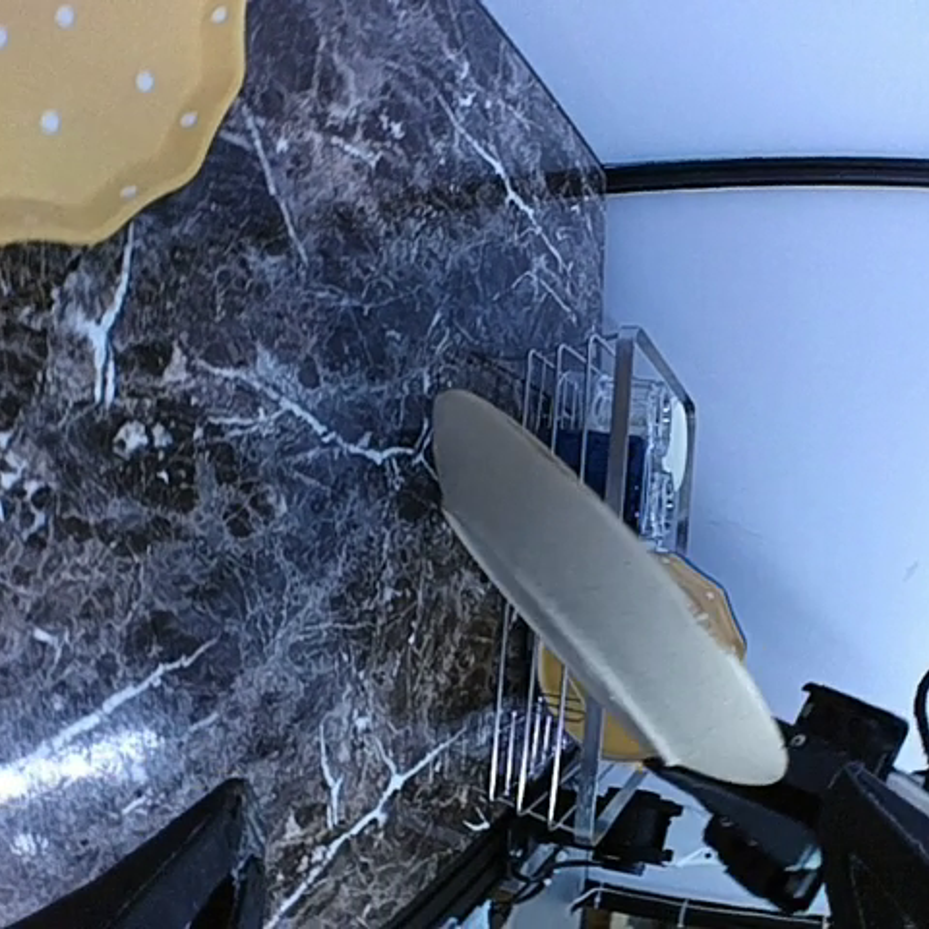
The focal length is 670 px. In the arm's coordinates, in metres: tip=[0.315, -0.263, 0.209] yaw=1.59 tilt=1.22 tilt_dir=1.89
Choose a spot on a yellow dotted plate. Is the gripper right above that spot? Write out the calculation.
Yellow dotted plate: pixel (74, 111)
Going straight down, the gripper lands at: (545, 818)
Gap right in the picture ≈ 0.035 m (as if seen from straight overhead; perspective puts the point's pixel left of the landing spot)
Gap up in the picture ≈ 0.169 m
Picture right, in the arm's axes = (cos(yaw), sin(yaw)) = (cos(1.59), sin(1.59)) = (-0.019, 1.000)
Picture up, in the arm's axes = (-sin(yaw), cos(yaw)) = (-1.000, -0.019)
Move = gap right * picture right + gap up * picture up = 0.035 * (-0.019, 1.000) + 0.169 * (-1.000, -0.019) = (-0.170, 0.032) m
Target = tip + move = (0.315, -0.263) + (-0.170, 0.032) = (0.145, -0.231) m
Distance to move = sqrt((-0.170)^2 + 0.032^2) = 0.173 m
Lined up (within 0.02 m)? 0.173 >= 0.02, so no
